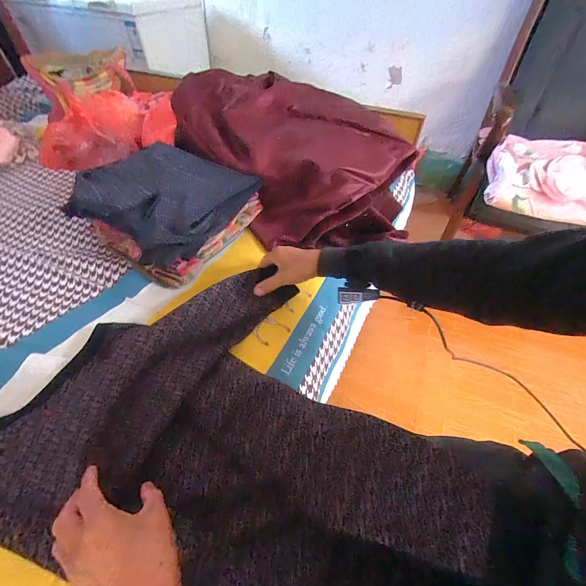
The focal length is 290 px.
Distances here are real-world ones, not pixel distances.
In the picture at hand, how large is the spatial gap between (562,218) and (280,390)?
111.8 centimetres

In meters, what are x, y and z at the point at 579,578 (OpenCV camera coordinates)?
(0.284, 0.282, 0.289)

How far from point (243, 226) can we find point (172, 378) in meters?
0.405

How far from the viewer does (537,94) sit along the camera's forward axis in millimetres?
1271

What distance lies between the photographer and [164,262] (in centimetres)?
57.0

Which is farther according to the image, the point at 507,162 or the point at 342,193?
the point at 507,162

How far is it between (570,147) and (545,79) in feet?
1.398

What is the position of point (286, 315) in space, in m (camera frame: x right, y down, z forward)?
(-0.012, 0.044, 0.568)

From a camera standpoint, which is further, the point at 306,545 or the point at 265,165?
the point at 265,165

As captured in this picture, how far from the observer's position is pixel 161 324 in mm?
451

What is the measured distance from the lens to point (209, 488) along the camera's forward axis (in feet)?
1.210

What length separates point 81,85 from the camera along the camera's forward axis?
905 mm

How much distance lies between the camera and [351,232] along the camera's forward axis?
663 mm

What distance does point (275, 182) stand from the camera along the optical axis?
27.19 inches

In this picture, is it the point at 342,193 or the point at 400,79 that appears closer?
the point at 342,193

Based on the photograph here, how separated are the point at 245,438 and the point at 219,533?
0.103m

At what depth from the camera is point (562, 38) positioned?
1.144m

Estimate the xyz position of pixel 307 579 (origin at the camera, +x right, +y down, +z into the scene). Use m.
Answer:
(0.016, 0.313, 0.320)

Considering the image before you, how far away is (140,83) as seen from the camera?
1.023m

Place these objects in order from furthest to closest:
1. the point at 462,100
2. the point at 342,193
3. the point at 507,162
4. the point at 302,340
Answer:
1. the point at 462,100
2. the point at 507,162
3. the point at 342,193
4. the point at 302,340

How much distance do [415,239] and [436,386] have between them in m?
0.863

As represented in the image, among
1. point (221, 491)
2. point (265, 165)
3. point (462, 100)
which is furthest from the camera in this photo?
point (462, 100)

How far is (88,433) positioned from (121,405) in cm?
4.7
